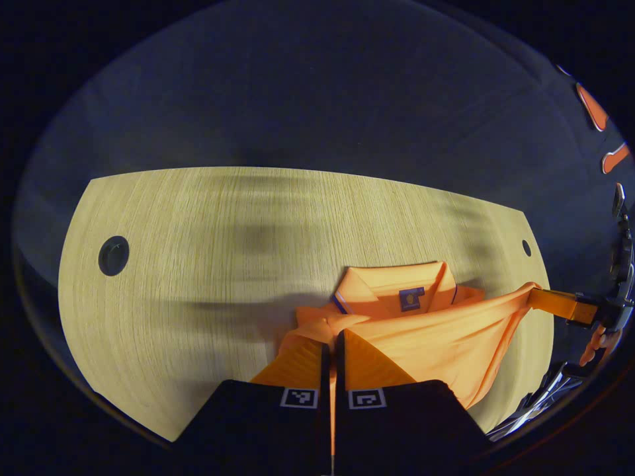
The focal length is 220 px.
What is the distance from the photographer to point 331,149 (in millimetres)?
251

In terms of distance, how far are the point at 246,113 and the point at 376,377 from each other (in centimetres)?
27.1

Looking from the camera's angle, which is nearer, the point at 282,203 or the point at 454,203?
the point at 282,203

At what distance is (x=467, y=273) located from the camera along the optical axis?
278mm

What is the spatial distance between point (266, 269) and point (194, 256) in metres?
0.088

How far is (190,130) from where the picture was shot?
18.6 centimetres

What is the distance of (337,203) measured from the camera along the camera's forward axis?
0.910ft

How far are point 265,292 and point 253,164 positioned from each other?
0.193 m

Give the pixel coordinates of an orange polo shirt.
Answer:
(431, 334)

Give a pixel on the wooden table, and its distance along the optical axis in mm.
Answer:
(199, 264), 212 mm

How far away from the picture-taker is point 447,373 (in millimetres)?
191

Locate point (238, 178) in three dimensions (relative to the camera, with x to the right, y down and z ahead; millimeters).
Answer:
(-109, -92, 264)

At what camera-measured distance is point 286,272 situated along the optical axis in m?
0.229

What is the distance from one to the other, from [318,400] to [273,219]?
221 mm

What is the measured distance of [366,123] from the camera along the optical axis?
0.206 metres

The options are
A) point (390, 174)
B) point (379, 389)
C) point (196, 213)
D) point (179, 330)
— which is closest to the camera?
point (379, 389)

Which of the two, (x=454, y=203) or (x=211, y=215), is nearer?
(x=211, y=215)

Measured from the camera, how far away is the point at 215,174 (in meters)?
0.260

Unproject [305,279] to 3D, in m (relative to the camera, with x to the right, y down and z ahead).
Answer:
(-0.014, 0.052, 0.230)
